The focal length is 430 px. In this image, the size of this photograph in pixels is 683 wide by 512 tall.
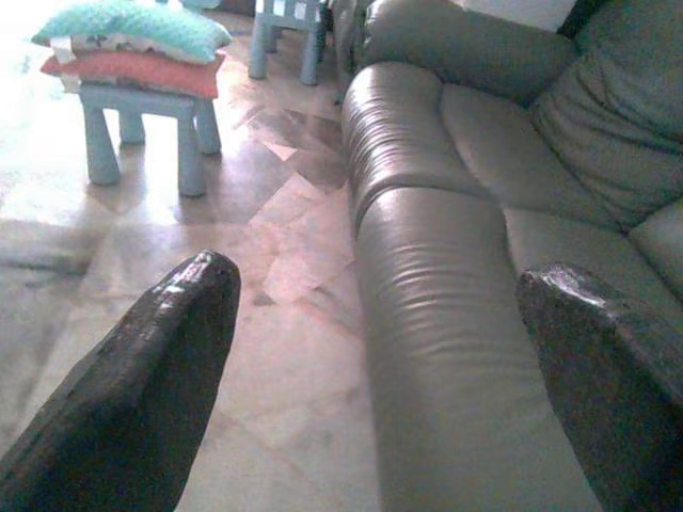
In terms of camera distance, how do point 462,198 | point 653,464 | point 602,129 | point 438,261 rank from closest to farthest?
point 653,464 < point 438,261 < point 462,198 < point 602,129

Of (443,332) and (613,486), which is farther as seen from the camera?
(443,332)

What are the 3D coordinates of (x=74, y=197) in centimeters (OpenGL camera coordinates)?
(-79.3, 15.8, -126.6)

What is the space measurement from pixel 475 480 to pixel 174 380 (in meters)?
0.469

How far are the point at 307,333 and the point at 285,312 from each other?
84 millimetres

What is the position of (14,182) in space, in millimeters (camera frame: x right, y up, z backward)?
(-967, 201, -1265)

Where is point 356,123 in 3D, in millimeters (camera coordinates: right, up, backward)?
(32, 306, -1031)

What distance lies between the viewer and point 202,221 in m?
1.292

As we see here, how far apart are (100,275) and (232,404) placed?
19.24 inches

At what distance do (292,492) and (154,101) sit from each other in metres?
1.018

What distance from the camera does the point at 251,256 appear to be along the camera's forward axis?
1.222m

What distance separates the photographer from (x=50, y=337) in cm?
93.2

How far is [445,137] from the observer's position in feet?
3.229

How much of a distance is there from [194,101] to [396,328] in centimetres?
92.6

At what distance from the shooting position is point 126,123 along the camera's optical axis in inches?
58.27

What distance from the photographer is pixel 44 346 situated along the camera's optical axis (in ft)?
3.003

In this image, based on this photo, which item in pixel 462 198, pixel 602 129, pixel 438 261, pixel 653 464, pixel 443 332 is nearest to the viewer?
pixel 653 464

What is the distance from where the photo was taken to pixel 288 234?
132.3 cm

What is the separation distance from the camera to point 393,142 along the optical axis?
0.912m

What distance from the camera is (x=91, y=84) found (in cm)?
114.6

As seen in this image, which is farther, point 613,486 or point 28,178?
point 28,178

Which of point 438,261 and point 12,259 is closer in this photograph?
point 438,261

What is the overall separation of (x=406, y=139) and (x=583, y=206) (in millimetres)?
401
